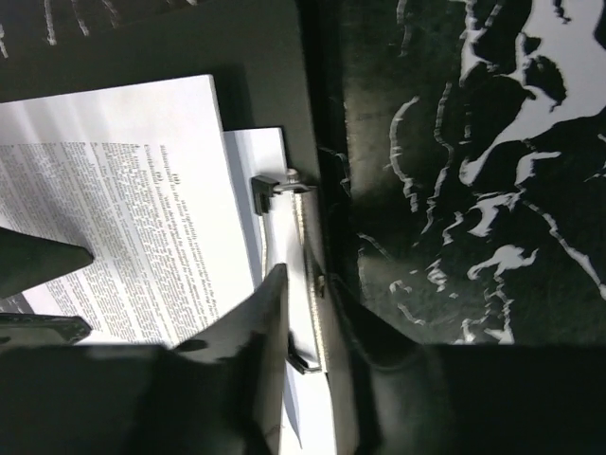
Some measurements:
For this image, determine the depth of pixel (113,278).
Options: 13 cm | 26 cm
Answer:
26 cm
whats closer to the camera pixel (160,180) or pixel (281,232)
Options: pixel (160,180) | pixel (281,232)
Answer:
pixel (281,232)
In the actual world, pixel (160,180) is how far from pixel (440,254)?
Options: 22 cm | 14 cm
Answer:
14 cm
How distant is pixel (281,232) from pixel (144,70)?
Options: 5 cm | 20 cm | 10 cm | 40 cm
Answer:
10 cm
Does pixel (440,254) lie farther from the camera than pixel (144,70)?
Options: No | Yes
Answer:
No
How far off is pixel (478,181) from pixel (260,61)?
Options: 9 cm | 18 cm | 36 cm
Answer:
9 cm
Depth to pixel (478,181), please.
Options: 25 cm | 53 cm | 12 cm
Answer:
12 cm
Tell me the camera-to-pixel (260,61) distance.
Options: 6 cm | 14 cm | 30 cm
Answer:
14 cm
